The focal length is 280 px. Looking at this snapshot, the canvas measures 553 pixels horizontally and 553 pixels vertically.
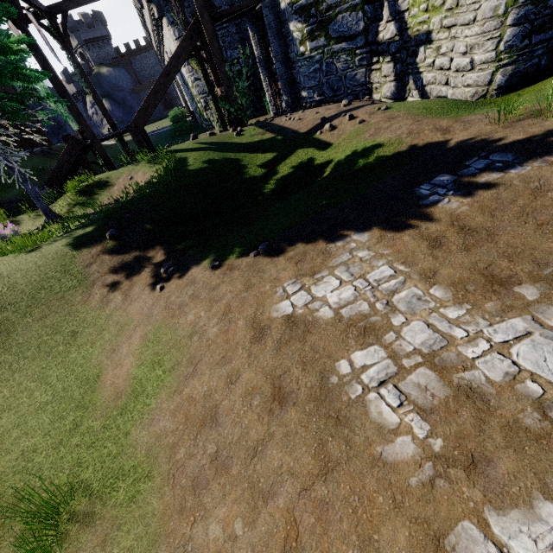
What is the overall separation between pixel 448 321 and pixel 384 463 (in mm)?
1603

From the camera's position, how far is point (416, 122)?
22.7 feet

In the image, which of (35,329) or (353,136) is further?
(353,136)

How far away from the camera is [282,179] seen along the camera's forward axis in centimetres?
828

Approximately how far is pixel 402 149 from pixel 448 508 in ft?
21.8

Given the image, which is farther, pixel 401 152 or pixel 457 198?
pixel 401 152

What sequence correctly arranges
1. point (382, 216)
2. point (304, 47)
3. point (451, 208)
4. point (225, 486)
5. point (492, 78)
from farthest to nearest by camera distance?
point (304, 47) → point (492, 78) → point (382, 216) → point (451, 208) → point (225, 486)

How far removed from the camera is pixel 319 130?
29.8 feet

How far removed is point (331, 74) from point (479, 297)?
41.4ft

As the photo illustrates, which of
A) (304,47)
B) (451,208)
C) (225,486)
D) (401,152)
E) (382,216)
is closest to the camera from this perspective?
(225,486)

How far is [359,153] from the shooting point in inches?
278

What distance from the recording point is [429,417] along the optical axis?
7.72ft

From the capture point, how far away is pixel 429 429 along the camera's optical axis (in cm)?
229

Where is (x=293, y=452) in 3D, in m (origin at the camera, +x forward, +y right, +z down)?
(2.50, 0.15, 1.59)

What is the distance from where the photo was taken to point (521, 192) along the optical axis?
4.01m

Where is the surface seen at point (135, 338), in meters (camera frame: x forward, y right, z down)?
(4.70, -2.40, 1.05)

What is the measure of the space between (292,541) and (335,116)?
10.5 metres

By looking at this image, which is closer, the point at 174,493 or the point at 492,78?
the point at 174,493

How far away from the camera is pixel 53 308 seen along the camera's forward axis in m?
5.91

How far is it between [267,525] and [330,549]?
0.51 metres

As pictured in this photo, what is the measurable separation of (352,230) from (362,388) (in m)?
2.87

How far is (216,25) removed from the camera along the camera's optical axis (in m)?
14.1

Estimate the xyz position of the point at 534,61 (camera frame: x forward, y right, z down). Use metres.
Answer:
(6.84, 6.38, -5.31)
